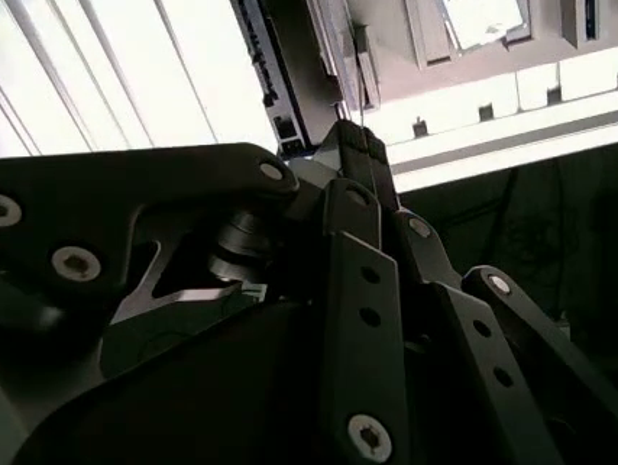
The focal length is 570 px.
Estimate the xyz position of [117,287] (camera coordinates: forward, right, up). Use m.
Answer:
(0.073, -0.024, -0.007)

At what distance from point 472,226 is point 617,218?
36.2 centimetres

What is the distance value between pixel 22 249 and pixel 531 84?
0.319 metres

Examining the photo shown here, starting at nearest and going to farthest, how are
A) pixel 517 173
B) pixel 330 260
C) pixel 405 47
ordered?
1. pixel 330 260
2. pixel 405 47
3. pixel 517 173

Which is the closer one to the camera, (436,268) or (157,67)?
(436,268)

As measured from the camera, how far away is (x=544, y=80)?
32.7cm

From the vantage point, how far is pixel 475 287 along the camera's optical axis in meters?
0.120

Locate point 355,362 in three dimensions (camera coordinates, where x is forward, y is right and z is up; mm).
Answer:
(76, 6, -17)

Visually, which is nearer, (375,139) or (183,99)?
(375,139)

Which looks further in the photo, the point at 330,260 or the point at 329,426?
the point at 330,260

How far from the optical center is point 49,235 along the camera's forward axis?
0.243 ft

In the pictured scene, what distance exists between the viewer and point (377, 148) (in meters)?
0.158

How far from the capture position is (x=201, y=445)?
65mm

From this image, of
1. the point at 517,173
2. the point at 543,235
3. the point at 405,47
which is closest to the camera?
the point at 405,47

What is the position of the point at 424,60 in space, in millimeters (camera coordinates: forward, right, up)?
(303, 62, 93)

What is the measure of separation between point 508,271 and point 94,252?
1.500 metres

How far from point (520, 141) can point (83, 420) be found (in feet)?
1.105

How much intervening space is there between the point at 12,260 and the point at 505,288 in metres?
0.095

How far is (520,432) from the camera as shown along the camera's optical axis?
7.7cm

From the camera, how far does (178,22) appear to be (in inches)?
12.28

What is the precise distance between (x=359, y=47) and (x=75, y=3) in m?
0.159

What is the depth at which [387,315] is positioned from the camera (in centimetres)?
8.9

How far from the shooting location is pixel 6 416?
67 millimetres
